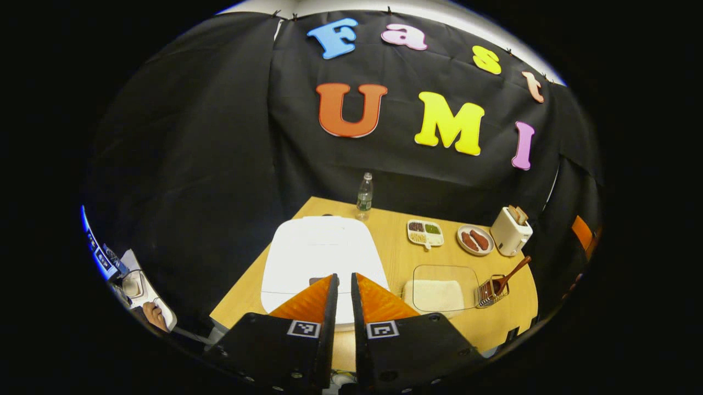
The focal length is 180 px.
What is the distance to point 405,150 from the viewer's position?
76.3 centimetres

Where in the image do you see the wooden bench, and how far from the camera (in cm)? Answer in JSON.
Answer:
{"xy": [396, 244], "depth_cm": 61.3}

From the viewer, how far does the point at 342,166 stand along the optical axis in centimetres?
84.6

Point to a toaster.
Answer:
(511, 224)

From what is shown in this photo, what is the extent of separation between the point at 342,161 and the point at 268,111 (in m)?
0.511

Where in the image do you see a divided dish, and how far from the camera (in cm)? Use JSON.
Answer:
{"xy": [425, 232], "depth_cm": 66.2}

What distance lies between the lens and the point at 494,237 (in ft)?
1.977

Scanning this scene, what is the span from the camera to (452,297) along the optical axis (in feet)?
1.172

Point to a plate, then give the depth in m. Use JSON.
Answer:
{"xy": [475, 240], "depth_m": 0.601}

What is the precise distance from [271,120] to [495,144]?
1145 millimetres

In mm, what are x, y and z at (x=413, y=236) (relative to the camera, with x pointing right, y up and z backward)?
(244, -167, -633)

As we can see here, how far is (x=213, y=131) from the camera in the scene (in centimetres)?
52.8

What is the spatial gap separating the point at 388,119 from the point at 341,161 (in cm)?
32.2

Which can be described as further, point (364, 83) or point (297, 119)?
point (297, 119)

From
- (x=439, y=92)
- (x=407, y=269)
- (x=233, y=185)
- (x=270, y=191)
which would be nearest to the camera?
(x=407, y=269)

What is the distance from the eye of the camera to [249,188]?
79.3 cm

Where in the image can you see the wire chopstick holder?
(490, 290)

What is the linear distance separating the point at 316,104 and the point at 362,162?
409 millimetres

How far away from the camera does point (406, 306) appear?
3.24 inches

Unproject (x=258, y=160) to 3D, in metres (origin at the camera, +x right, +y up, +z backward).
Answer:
(-0.469, 0.222, -0.786)

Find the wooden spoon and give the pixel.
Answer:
(513,268)

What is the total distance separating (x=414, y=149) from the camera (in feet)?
2.458

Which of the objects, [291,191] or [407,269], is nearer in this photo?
[407,269]
